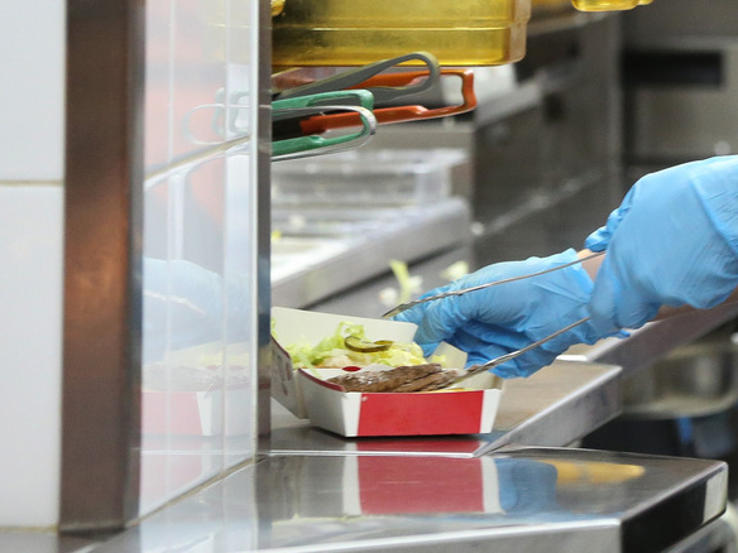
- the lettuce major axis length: 0.1 m
